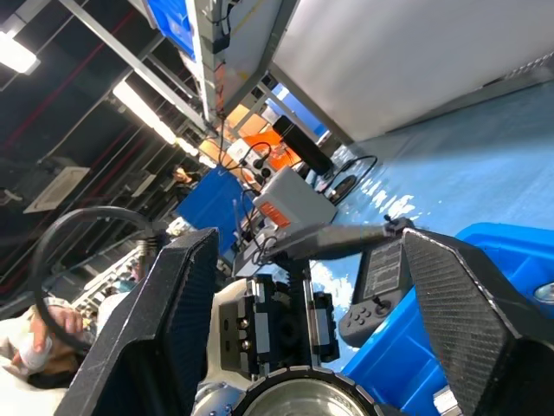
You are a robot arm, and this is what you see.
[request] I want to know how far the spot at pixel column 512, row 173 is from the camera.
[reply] 426 mm
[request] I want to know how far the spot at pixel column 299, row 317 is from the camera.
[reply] 182 mm
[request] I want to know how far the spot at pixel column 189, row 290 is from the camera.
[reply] 73 mm
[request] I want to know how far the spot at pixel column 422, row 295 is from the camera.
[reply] 93 mm
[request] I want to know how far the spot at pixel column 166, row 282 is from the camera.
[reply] 70 mm
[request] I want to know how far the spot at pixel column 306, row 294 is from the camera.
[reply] 185 mm
